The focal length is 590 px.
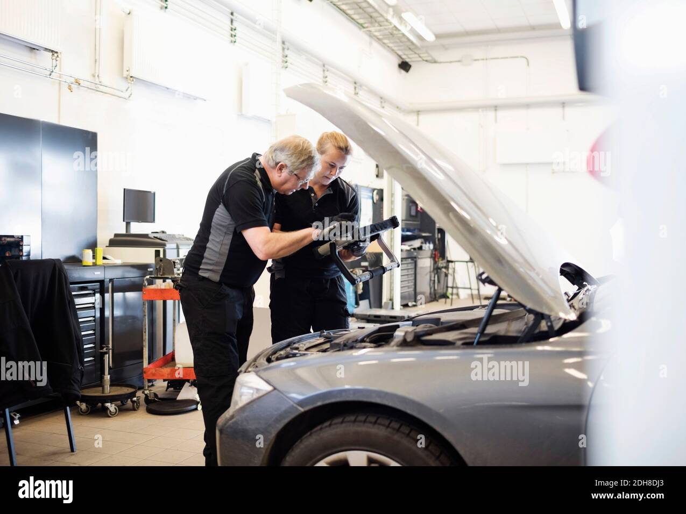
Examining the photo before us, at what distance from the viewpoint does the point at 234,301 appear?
92.5 inches

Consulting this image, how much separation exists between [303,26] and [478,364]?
767 centimetres

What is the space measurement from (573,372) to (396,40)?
402 inches

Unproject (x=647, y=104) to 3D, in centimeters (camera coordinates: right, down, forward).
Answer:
(70, -35, 137)

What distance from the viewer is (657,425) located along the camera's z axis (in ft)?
4.36

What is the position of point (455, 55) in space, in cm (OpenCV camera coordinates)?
(226, -405, 1193)

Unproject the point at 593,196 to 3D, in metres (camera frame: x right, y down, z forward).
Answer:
(4.64, -1.12, 10.99)

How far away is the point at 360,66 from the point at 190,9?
14.4ft

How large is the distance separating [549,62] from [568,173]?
7.10 feet

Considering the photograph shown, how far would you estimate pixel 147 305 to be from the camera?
14.1 feet

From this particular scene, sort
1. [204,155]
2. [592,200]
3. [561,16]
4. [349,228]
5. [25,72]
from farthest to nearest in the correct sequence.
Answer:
[592,200], [561,16], [204,155], [25,72], [349,228]

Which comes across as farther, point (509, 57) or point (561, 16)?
point (509, 57)

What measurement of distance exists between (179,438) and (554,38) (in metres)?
10.7

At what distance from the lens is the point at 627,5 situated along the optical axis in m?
1.49

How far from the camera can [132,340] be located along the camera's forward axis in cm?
458

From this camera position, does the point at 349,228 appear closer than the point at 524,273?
No

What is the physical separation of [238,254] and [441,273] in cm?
914

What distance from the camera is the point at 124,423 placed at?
3716mm

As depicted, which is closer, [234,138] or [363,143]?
[363,143]

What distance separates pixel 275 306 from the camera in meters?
2.70

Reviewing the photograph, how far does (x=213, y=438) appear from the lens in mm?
2217

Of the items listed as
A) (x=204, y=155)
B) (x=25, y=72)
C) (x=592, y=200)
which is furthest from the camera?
(x=592, y=200)

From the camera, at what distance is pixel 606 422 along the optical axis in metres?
1.33
